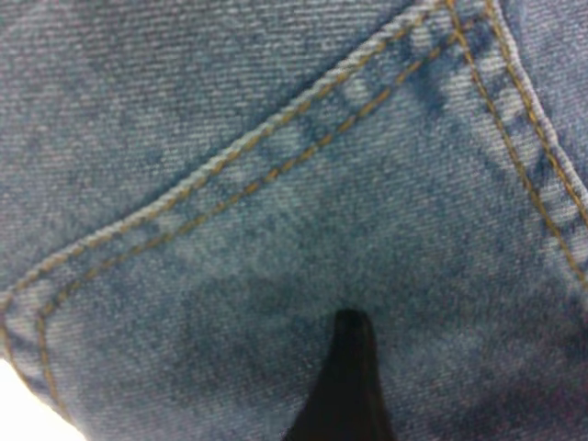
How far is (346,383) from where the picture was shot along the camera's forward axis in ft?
0.310

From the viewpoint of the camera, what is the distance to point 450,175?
112 mm

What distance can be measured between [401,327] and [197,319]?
42 mm

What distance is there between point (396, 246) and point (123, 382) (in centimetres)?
6.1

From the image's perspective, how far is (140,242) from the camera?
109 mm

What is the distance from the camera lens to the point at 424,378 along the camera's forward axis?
0.396ft

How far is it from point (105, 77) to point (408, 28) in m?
0.056

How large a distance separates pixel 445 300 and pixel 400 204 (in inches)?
0.93

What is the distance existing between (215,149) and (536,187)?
0.215 ft

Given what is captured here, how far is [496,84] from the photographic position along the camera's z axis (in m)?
0.110

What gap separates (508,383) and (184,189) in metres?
0.081

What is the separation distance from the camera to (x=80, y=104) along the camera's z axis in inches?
4.04

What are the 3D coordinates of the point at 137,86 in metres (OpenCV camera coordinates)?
(-0.029, -0.025, 0.103)

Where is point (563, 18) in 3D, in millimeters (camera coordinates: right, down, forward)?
(51, -40, 110)

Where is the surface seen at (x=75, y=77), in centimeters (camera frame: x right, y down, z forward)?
(-4.0, -2.7, 10.2)

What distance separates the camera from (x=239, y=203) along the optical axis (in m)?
0.108

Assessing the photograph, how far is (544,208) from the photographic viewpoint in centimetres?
11.8

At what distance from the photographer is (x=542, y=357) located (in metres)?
0.125
